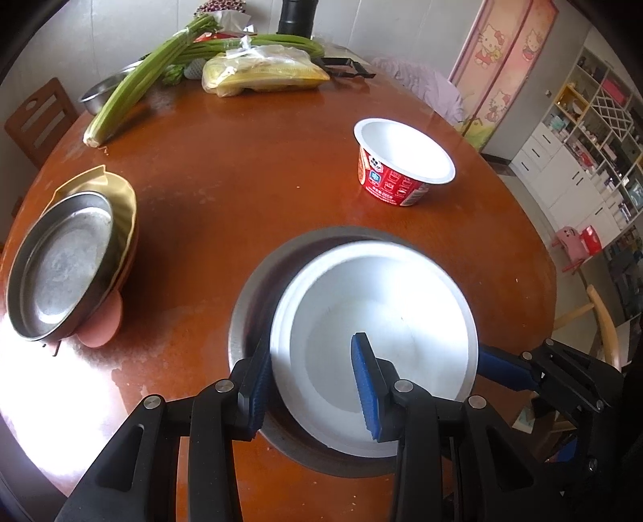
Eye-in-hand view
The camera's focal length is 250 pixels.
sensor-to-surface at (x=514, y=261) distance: 243 millimetres
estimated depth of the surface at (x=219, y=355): 149 millimetres
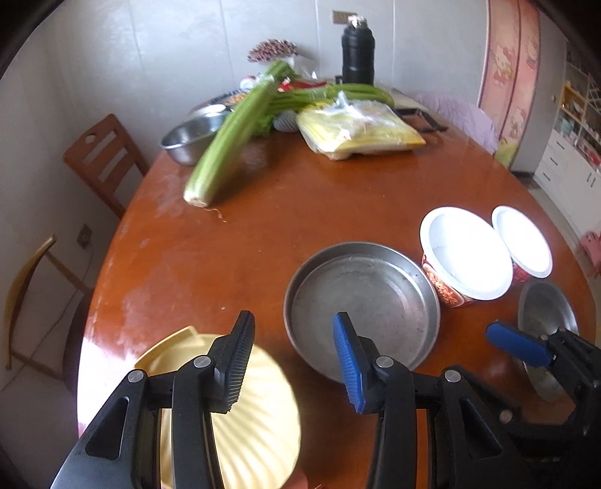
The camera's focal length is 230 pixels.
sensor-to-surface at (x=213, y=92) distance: 812 millimetres
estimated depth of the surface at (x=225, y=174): 318 millimetres
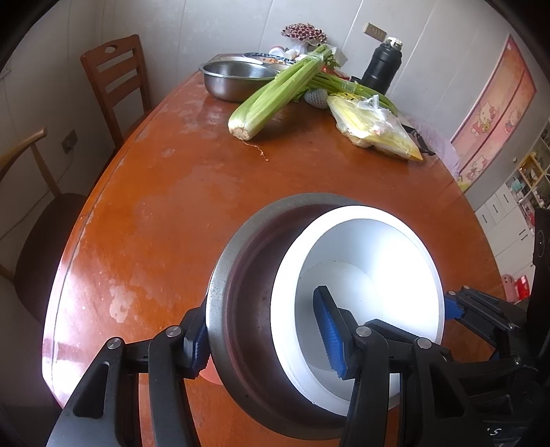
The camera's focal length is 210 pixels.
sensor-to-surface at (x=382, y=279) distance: 133 millimetres
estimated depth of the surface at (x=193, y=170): 236 millimetres
